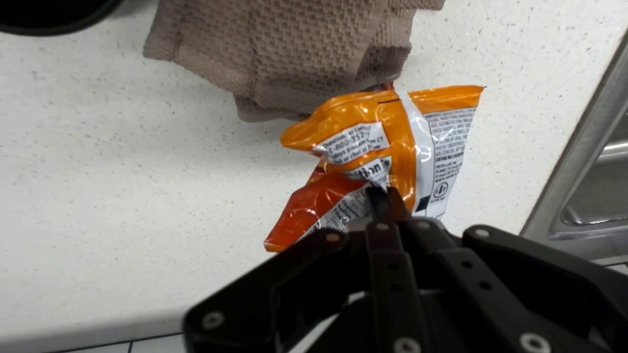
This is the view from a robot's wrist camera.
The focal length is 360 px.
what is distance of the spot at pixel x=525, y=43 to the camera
approx. 28.8 centimeters
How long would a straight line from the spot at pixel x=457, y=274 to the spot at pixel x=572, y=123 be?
approx. 34.8 centimeters
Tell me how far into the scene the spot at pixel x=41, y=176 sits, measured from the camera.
approx. 31.3 centimeters
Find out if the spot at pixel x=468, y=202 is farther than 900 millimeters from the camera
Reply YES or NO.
NO
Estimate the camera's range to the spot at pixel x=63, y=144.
approx. 29.3 centimeters
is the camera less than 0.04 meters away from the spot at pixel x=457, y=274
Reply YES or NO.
NO
